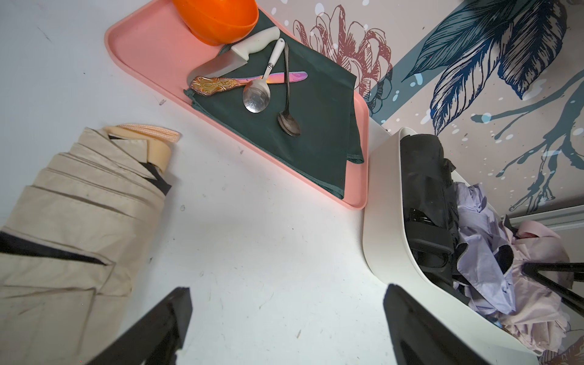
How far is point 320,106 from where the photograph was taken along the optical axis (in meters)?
0.366

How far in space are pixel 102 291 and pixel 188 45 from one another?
10.65 inches

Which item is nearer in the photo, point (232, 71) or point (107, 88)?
point (107, 88)

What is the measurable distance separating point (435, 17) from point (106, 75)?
0.510 m

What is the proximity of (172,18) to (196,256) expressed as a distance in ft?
0.936

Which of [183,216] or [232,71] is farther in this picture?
[232,71]

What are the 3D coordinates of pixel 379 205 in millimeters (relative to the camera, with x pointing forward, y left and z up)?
(300, -133, -38)

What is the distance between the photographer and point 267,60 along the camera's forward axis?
1.095 feet

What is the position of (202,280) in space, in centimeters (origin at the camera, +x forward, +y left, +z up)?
(18.5, 7.8, -8.7)

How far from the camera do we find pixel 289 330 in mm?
209

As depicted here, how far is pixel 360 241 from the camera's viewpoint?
0.312 m

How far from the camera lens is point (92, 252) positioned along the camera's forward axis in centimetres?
12.2

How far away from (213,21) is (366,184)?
30.4 cm

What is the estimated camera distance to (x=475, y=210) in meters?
0.311

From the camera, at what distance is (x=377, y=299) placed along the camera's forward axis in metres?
0.287

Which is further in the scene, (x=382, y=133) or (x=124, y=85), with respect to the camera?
(x=382, y=133)

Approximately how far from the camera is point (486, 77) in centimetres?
42.2

